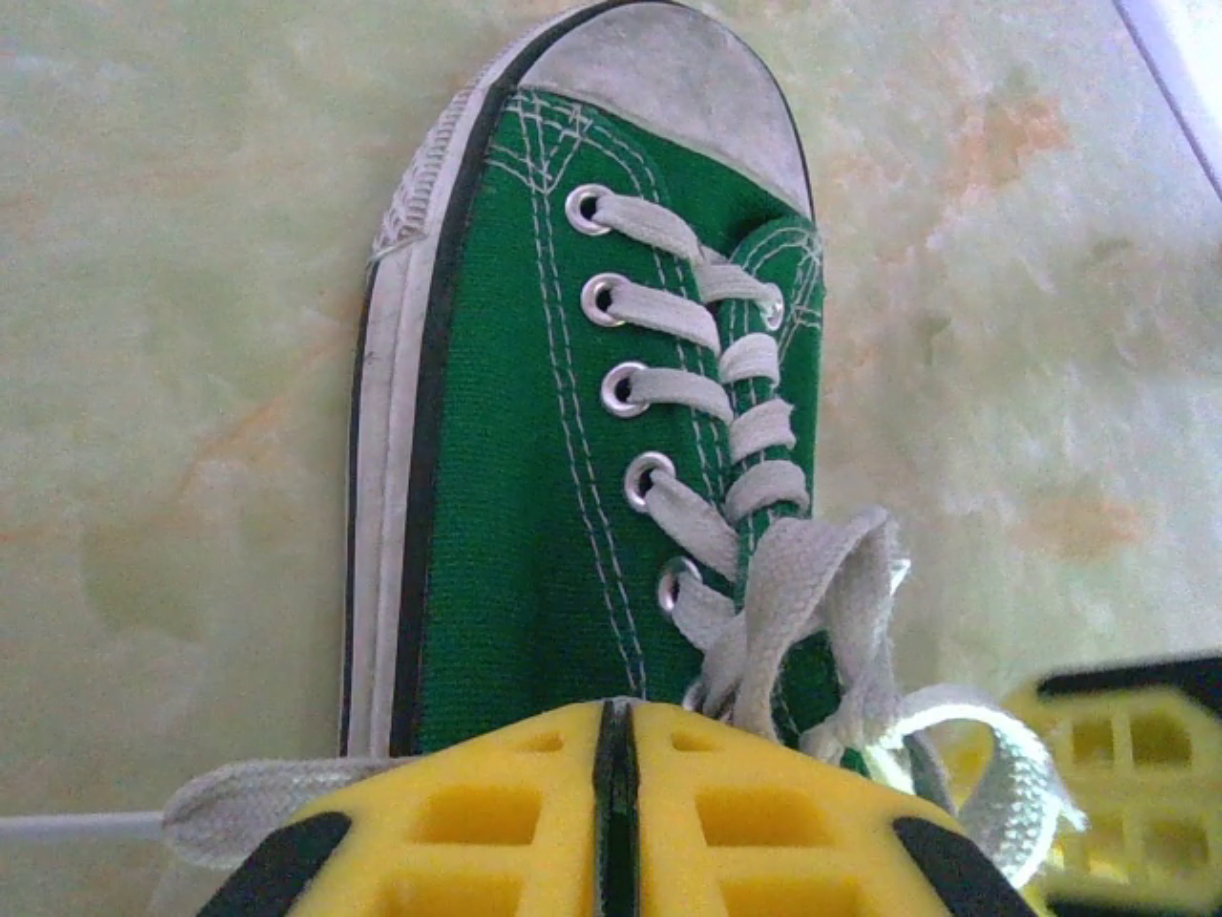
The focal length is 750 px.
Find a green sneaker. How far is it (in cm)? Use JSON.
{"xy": [600, 228], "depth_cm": 12.9}
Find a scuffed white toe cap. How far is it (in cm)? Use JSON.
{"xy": [659, 65], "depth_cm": 14.5}
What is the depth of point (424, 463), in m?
0.11
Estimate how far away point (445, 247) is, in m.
0.12
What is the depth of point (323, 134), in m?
0.14
